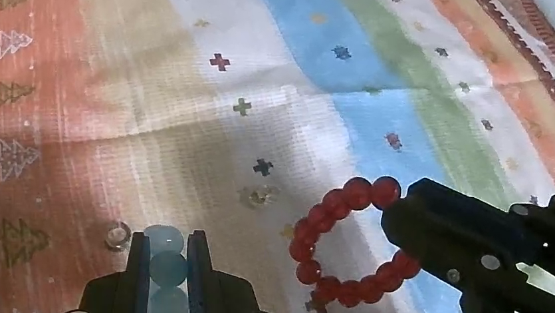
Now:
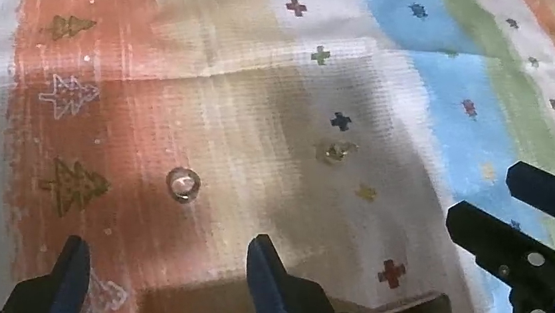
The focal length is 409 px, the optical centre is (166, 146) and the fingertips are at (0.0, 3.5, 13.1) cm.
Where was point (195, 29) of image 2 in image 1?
[126, 90]
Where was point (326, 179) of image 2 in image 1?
[250, 222]
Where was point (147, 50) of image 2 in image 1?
[81, 113]
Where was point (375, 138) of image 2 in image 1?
[297, 180]
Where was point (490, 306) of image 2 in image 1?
out of view
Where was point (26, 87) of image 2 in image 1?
out of view
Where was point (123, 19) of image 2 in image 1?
[60, 84]
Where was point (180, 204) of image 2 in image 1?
[114, 253]
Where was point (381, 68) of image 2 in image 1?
[301, 114]
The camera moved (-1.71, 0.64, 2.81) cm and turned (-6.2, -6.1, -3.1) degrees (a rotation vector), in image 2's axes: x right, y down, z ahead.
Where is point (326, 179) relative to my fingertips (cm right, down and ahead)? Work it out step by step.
Match in image 1: (250, 222)
Lens distortion: too large to triangulate
Estimated depth ~ 25.9 cm
Right of the camera ~ 10.7 cm
Down from the camera ~ 2.2 cm
From the fingertips = (right, down, depth) - fingertips = (10.7, 2.2, 25.9) - (0.0, 3.5, 13.1) = (10.7, -1.3, 12.8) cm
Between the fingers? no
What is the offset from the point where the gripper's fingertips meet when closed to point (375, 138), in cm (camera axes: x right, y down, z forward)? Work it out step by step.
Match in image 1: (297, 180)
Lens distortion: too large to triangulate
Estimated depth ~ 27.3 cm
Right of the camera ~ 15.4 cm
Down from the camera ~ -0.6 cm
From the fingertips = (right, down, depth) - fingertips = (15.4, -0.6, 27.3) - (0.0, 3.5, 13.1) = (15.4, -4.1, 14.2) cm
Between the fingers? no
